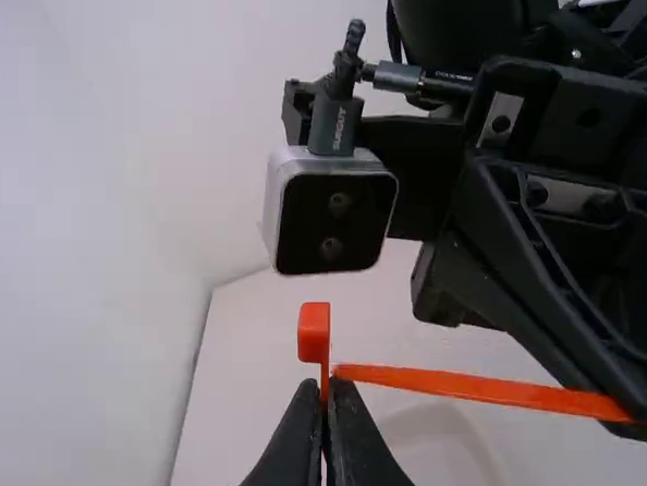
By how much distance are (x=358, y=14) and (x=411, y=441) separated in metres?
0.712

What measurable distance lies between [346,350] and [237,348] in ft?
0.717

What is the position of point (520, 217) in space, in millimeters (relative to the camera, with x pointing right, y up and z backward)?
(56, 7, -120)

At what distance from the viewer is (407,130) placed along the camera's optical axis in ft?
0.501

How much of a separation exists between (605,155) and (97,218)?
0.700m

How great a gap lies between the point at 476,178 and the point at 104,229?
0.677 meters

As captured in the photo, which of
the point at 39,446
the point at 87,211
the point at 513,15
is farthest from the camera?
the point at 87,211

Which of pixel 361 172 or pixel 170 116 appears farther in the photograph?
pixel 170 116

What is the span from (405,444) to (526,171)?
0.440 m

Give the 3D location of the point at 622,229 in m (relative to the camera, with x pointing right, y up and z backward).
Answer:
(0.089, 0.004, -0.125)

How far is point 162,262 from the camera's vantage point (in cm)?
82.4

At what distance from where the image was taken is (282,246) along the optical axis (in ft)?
0.475

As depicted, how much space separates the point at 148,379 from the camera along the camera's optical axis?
637 mm

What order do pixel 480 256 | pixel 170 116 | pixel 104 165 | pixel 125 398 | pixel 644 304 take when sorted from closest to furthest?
pixel 644 304 < pixel 480 256 < pixel 125 398 < pixel 104 165 < pixel 170 116

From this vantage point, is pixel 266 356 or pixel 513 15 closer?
pixel 513 15

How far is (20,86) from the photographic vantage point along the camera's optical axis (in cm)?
60.9

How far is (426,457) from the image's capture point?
18.35 inches

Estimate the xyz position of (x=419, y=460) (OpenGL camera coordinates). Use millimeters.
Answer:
(107, -240, -466)

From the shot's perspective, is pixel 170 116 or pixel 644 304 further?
pixel 170 116

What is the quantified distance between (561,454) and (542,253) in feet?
1.353

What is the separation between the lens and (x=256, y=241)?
37.94 inches

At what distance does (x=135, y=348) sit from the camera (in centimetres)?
63.4

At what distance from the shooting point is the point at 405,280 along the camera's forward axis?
2.497 ft
